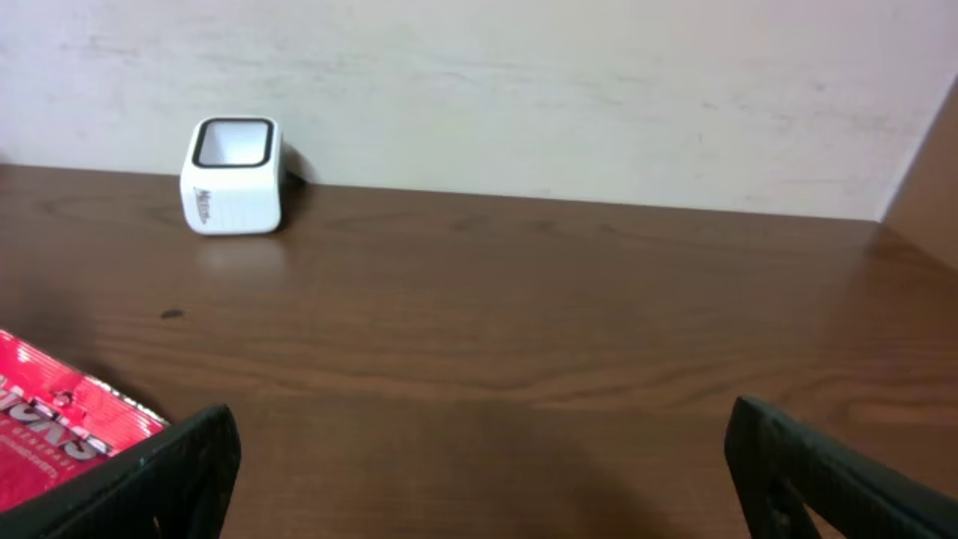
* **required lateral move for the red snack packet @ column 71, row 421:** left
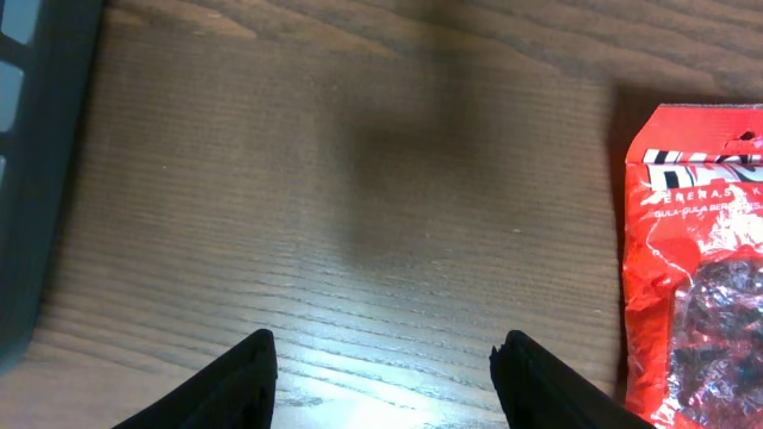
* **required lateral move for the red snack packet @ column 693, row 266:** right
